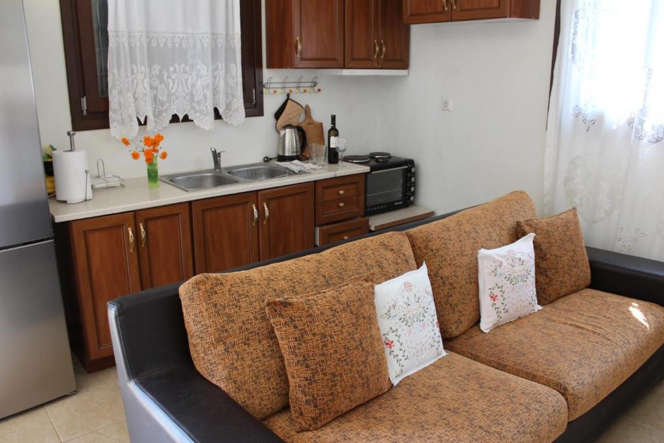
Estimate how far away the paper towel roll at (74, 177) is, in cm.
288.1
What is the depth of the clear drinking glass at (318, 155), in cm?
400.8
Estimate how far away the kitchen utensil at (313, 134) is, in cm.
419.5
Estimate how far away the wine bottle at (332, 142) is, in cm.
402.7
